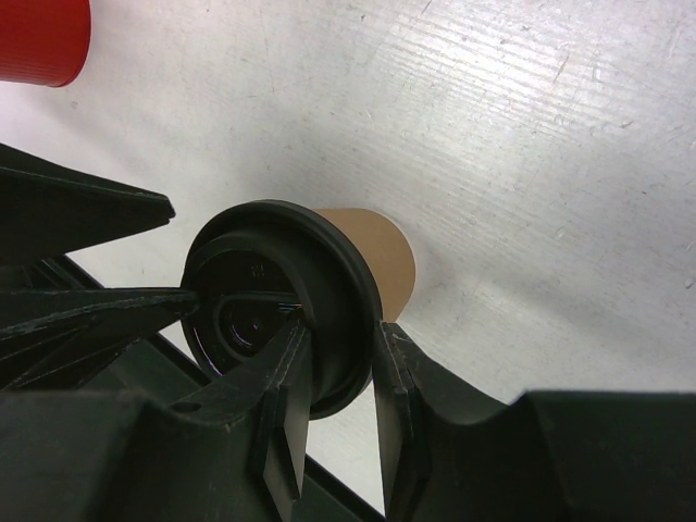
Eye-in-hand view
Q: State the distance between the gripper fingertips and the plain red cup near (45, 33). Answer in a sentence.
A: Measured from the fingertips, the plain red cup near (45, 33) is 302 millimetres away.
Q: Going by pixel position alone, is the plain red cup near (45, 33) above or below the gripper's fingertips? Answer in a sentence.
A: In the photo, the plain red cup near (45, 33) is above the gripper's fingertips.
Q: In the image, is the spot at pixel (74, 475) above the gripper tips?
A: No.
